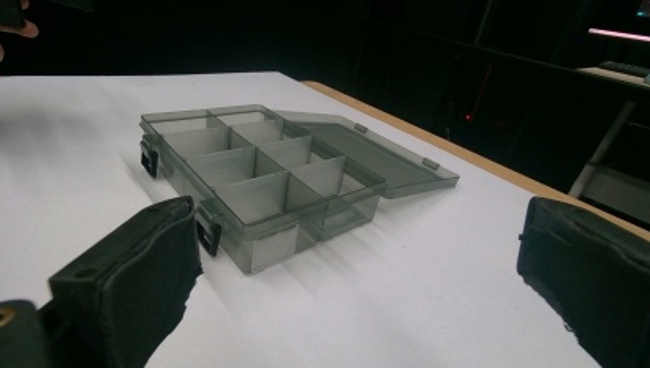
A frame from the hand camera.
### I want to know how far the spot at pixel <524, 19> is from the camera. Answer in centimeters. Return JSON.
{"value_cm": 162.0}

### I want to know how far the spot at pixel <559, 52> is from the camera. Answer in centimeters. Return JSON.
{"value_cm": 149.8}

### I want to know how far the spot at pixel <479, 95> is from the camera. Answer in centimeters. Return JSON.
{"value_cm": 173.9}

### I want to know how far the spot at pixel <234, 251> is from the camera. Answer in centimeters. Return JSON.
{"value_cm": 22.6}

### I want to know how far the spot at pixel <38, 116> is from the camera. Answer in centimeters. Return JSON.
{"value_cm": 37.4}

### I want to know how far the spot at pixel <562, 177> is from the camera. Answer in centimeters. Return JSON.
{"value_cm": 158.1}

